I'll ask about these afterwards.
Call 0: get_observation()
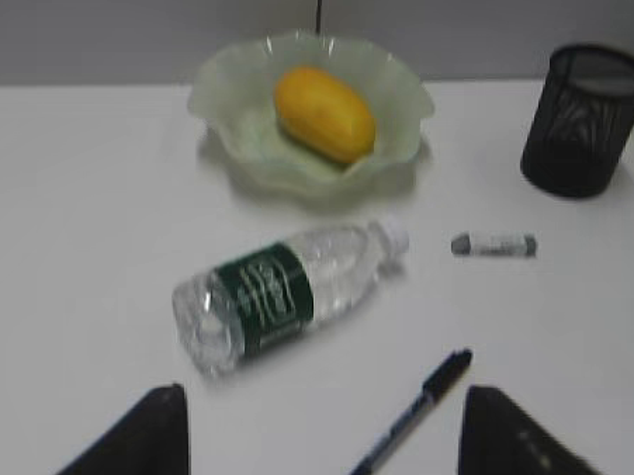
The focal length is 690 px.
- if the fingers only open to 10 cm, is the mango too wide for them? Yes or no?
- no
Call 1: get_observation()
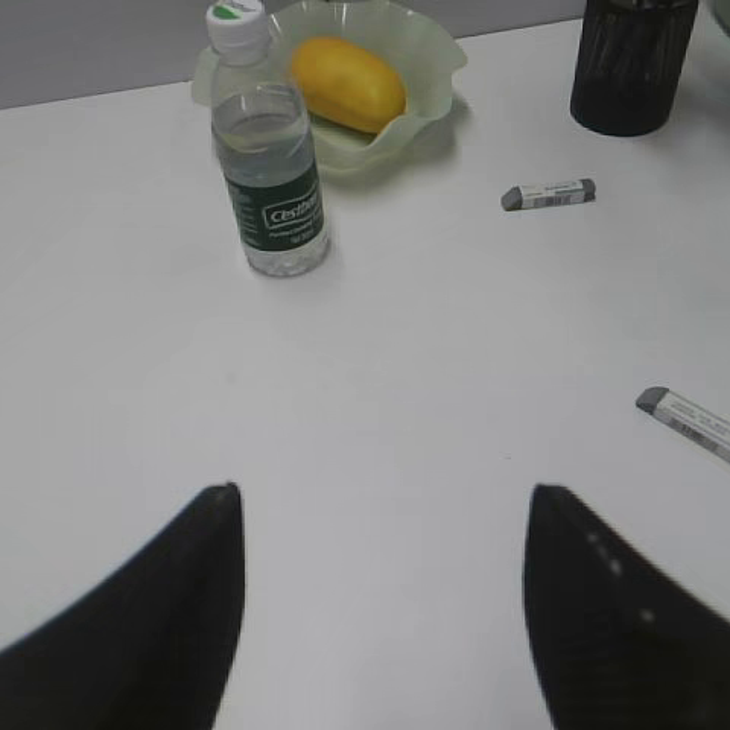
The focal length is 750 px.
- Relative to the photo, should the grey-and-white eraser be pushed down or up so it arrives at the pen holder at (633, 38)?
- up
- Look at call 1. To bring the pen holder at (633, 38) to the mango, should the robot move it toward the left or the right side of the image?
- left
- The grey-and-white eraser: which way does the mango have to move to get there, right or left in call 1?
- right
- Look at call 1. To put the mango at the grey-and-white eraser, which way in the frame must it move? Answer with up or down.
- down
